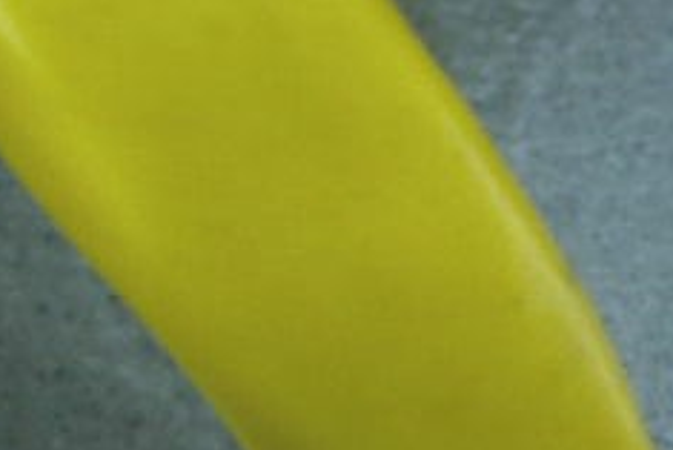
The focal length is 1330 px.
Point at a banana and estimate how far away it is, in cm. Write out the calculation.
Location: (141, 10)
Endpoints: (109, 280), (443, 75)
Apparent size = sqrt((443 - 109)^2 + (280 - 75)^2) = 392 px
True size ≈ 3.7 cm
Depth = focal length * true size / apparent size = 1330 * 3.7 / 392 = 12.6 cm
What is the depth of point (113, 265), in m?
0.123
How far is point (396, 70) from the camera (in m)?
0.125
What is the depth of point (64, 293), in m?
0.149
